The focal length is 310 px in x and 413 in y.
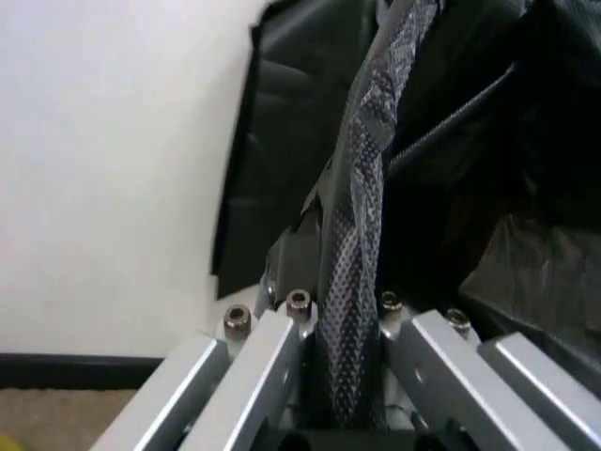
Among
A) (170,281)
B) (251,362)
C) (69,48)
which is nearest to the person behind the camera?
(251,362)

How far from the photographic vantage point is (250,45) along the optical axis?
1.212 feet

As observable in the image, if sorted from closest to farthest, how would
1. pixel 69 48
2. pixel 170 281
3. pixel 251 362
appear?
pixel 251 362 → pixel 69 48 → pixel 170 281

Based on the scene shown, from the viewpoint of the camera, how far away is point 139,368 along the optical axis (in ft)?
1.565

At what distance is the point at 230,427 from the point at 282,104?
1.073 ft

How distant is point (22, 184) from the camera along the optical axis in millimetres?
350

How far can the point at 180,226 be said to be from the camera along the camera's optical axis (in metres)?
0.433

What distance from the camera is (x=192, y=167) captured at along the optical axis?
1.337 ft

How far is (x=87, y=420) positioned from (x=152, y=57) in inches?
14.95

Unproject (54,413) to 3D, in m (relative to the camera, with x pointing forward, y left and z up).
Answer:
(0.415, 0.335, -0.191)

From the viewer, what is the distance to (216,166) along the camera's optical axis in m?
0.415

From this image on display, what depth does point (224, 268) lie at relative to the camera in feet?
1.413

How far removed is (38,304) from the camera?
0.404 metres

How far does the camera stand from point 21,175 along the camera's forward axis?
346 millimetres

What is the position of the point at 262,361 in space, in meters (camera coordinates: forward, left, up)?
(0.071, 0.008, -0.023)

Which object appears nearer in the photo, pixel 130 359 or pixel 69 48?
pixel 69 48

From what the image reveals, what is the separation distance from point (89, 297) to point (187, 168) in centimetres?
19.8

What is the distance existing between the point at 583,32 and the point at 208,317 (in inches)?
19.43

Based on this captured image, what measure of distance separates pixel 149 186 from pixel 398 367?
0.390 meters

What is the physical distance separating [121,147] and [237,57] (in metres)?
0.164

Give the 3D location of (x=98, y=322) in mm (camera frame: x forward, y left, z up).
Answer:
(442, 293, -104)

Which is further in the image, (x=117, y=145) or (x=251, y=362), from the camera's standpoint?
(x=117, y=145)
